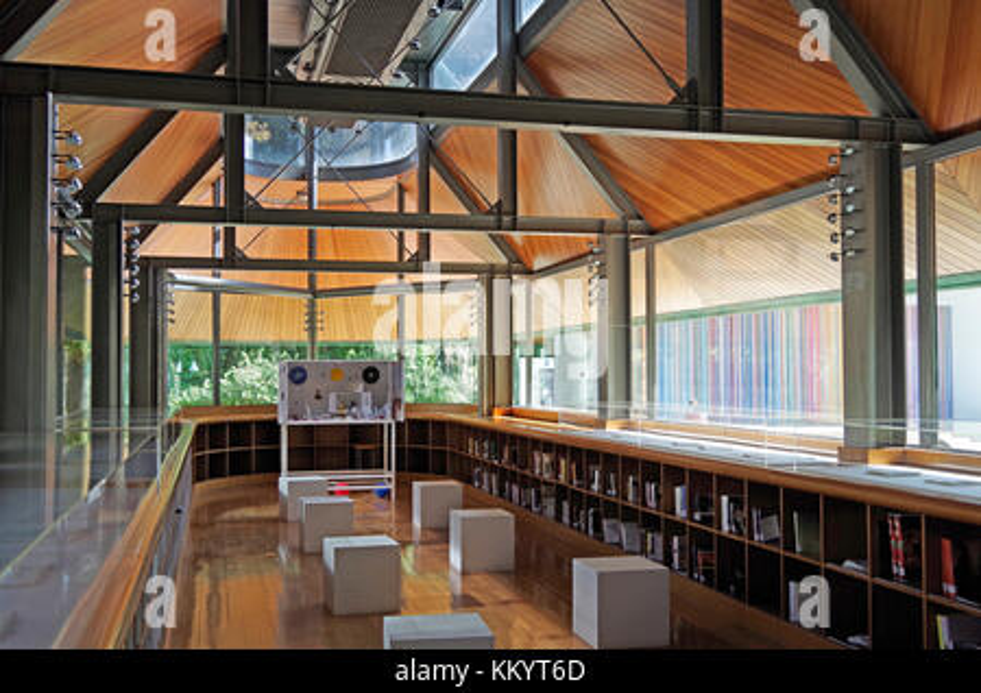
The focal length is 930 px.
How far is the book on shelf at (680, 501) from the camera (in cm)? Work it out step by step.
Edge pixels: (680, 484), (681, 518)
Actual size ≈ 24.4 cm
Size in the image = √((681 − 680)² + (518 − 484)²) = 34 px
Depth = focal length × actual size ÷ size in the image = 930 × 24.4 ÷ 34 = 667.4 cm
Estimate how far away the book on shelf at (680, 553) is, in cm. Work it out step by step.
Edge pixels: (679, 534), (679, 572)
Actual size ≈ 27.2 cm
Size in the image = 572 − 534 = 38 px
Depth = focal length × actual size ÷ size in the image = 930 × 27.2 ÷ 38 = 665.7 cm
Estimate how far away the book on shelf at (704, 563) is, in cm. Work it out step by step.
Edge pixels: (705, 548), (703, 584)
Actual size ≈ 24.3 cm
Size in the image = √((705 − 703)² + (584 − 548)²) = 36 px
Depth = focal length × actual size ÷ size in the image = 930 × 24.3 ÷ 36 = 627.8 cm
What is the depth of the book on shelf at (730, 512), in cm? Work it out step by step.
Edge pixels: (732, 495), (732, 534)
Actual size ≈ 25.6 cm
Size in the image = 534 − 495 = 39 px
Depth = focal length × actual size ÷ size in the image = 930 × 25.6 ÷ 39 = 610.5 cm
